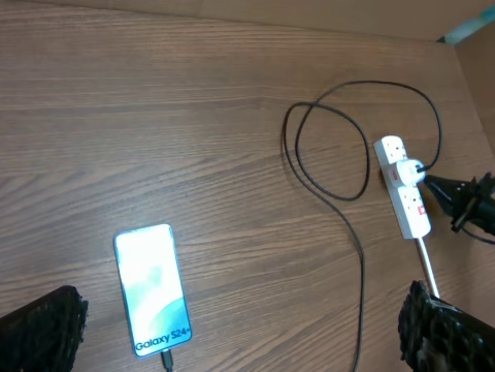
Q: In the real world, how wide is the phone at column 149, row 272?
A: Looks like 2.9 inches.
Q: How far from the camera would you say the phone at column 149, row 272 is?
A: About 17.5 inches.
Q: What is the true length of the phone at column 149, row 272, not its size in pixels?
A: Best guess, 6.2 inches.
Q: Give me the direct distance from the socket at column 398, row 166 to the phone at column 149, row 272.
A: Roughly 18.9 inches in a straight line.
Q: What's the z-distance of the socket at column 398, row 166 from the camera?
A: It's 24.9 inches away.
